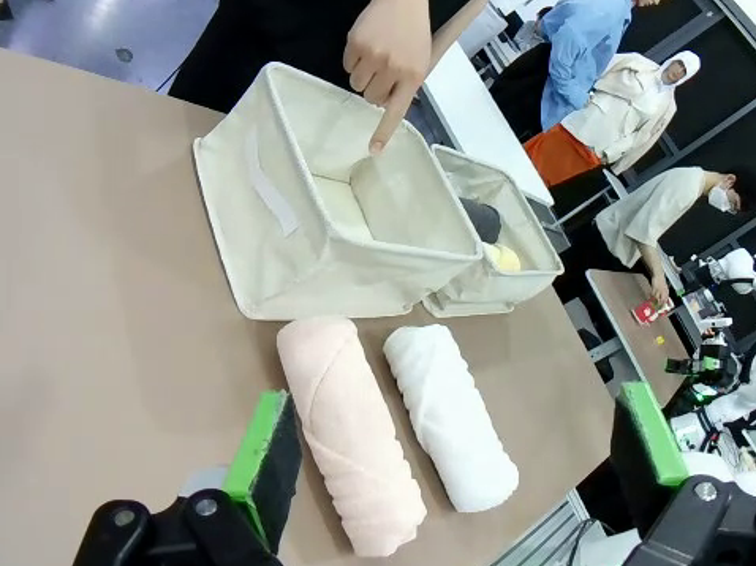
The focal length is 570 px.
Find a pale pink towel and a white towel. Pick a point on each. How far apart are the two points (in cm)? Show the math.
Pale pink towel: at (348, 430), depth ≈ 45.2 cm
White towel: at (454, 430), depth ≈ 57.1 cm
Gap in the image plane ≈ 9.7 cm
Depth gap = 57.1 - 45.2 = 11.9 cm
Straight-line distance = √(gap in the image plane² + depth gap²) = √(9.7² + 11.9²) = 15.4 cm
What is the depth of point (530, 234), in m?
1.001
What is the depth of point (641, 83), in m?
2.697
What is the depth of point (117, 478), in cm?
31.9
